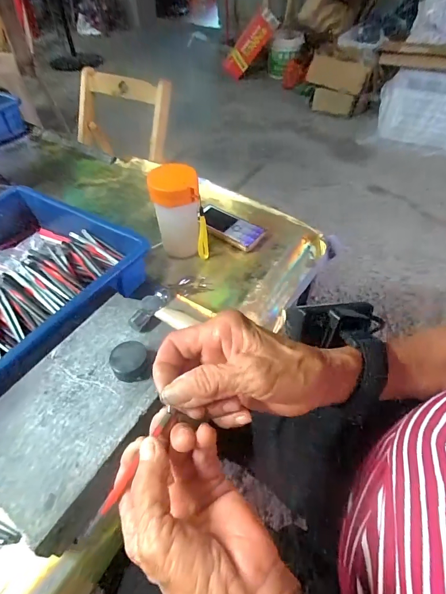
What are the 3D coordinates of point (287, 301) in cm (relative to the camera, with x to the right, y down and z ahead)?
(9.8, 0.7, 53.7)

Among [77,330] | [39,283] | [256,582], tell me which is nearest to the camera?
[256,582]

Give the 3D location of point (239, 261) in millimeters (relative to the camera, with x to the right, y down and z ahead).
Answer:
(26, -57, 567)

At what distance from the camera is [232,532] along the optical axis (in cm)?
19.1

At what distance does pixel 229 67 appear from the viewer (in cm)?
233.8

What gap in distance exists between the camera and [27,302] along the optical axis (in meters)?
0.43

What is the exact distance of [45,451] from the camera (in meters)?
0.32

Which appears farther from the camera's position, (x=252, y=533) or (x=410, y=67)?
(x=410, y=67)

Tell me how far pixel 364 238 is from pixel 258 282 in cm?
117.6

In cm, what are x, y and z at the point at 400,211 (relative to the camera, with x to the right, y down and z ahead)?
(84.6, -40.7, 167.5)

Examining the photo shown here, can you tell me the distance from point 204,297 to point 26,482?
303mm

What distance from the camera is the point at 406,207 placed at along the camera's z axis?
170.9 centimetres

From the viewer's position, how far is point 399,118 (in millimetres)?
1980

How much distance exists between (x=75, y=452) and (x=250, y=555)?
0.654 feet

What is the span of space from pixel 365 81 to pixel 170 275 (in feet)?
6.71

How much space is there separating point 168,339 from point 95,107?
1.26m

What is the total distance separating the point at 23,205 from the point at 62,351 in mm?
317

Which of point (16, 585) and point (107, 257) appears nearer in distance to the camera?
point (16, 585)

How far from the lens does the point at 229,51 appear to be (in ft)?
7.25

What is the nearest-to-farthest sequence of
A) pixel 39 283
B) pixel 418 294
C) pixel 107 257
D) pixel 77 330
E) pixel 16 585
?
1. pixel 16 585
2. pixel 77 330
3. pixel 39 283
4. pixel 107 257
5. pixel 418 294

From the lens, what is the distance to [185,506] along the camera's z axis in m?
0.22

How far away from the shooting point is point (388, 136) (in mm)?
2025
